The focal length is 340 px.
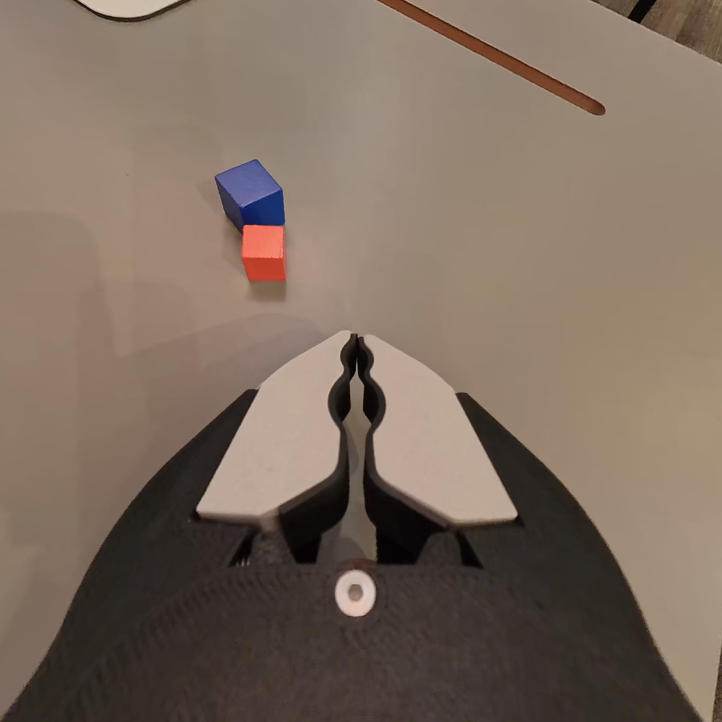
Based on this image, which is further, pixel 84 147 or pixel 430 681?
pixel 84 147

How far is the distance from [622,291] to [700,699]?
19.7 centimetres

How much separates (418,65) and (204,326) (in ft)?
0.89

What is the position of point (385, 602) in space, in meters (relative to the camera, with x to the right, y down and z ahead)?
(0.004, 0.035, 0.050)

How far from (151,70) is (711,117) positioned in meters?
0.45

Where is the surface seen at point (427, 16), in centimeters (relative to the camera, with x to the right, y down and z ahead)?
(5.8, -30.2, 29.4)

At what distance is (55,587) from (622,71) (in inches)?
20.52

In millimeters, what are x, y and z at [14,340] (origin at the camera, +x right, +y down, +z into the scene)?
(-160, -9, 153)

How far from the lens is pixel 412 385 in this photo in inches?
3.89

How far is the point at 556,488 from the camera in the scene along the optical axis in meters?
0.07

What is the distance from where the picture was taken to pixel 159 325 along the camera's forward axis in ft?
0.54

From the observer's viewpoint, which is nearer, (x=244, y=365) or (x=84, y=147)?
(x=244, y=365)

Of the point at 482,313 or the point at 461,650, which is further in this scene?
the point at 482,313

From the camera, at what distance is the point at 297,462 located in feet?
0.25

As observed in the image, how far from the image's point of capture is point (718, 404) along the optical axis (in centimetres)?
19.4

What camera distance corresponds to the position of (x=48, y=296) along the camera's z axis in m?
0.16

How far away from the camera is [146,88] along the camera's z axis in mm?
219

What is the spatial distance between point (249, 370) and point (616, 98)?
375 mm

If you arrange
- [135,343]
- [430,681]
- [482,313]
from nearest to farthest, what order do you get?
[430,681], [135,343], [482,313]

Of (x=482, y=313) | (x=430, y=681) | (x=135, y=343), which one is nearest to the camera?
(x=430, y=681)

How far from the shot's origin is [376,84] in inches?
9.95

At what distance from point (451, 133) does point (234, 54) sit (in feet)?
0.55

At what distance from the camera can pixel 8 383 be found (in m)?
0.15
